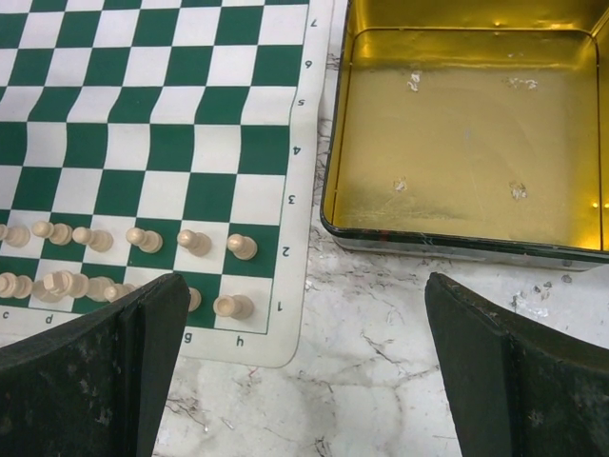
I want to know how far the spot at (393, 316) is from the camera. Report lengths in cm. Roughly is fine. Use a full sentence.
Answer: Measured from the camera, the spot at (393, 316) is 26cm away.
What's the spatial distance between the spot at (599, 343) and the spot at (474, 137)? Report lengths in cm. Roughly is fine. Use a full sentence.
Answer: distance from the spot at (599, 343) to the spot at (474, 137) is roughly 15cm
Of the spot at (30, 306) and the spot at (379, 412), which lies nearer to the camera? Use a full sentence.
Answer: Between the spot at (30, 306) and the spot at (379, 412), the one closer to the camera is the spot at (379, 412).
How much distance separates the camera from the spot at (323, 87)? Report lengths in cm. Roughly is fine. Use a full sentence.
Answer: In this image, the depth of the spot at (323, 87) is roughly 31cm.
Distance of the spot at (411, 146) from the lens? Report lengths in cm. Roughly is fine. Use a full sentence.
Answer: The depth of the spot at (411, 146) is 28cm.
